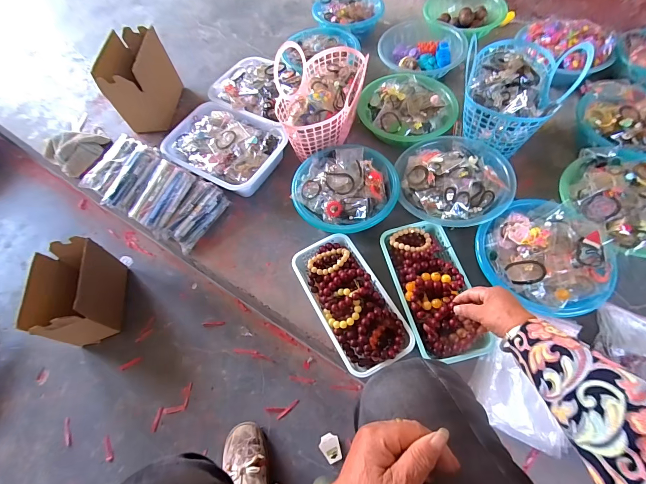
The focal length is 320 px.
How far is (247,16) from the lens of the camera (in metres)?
1.21

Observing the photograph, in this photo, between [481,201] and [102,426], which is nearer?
[481,201]

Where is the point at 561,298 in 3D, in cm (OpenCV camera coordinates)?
(40.0, 9.5, 54.3)

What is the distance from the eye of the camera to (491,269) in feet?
1.90

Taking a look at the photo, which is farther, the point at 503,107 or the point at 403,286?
the point at 503,107

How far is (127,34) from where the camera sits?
853 mm

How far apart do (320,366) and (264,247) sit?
12.39 inches

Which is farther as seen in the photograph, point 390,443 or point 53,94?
point 53,94

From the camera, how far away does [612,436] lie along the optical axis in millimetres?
298

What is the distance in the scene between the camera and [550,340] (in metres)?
0.38

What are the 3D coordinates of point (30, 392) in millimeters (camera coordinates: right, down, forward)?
(-723, 372, 799)

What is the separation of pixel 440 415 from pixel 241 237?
1.828ft

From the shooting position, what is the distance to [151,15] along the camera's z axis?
1.24 meters

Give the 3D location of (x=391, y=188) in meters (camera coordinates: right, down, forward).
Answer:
(0.143, -0.112, 0.681)

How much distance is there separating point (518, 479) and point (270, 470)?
20.94 inches

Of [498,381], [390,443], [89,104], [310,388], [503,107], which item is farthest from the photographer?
[89,104]

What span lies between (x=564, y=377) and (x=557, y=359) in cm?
2.1

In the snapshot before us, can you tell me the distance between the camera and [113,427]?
74.3 cm

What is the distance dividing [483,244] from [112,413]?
89.3 centimetres

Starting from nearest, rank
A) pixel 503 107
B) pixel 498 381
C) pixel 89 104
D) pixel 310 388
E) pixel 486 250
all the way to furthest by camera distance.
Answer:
pixel 498 381 → pixel 486 250 → pixel 503 107 → pixel 310 388 → pixel 89 104

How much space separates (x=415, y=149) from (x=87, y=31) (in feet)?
4.50

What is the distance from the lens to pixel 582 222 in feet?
1.96

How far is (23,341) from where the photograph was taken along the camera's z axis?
841 millimetres
